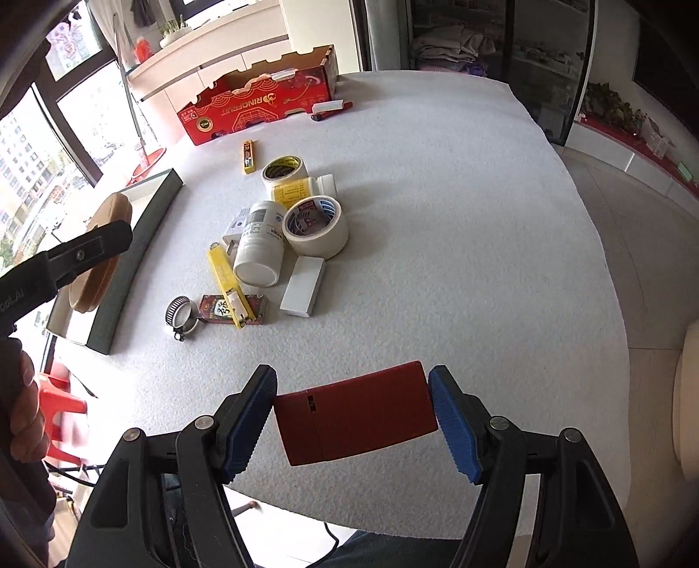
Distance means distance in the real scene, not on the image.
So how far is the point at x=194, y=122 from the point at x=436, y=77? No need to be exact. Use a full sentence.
Taking depth into account, the point at x=194, y=122 and the point at x=436, y=77 are 51 cm apart.
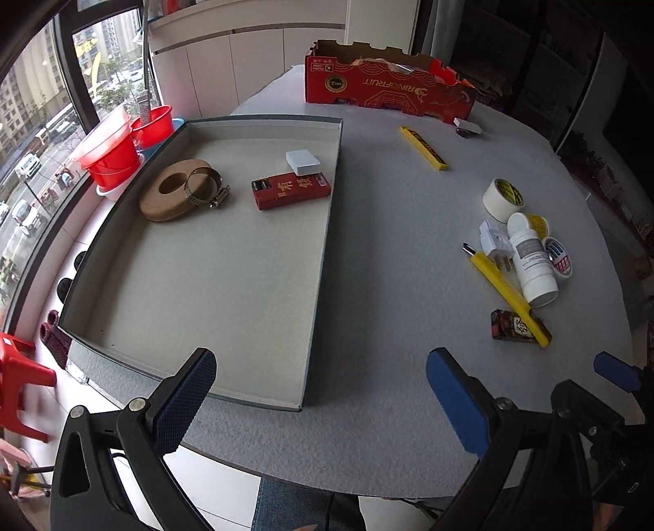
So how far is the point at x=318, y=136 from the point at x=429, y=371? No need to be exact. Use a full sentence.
Taking depth into account, the point at x=318, y=136 and the point at x=429, y=371 are 28 cm apart.
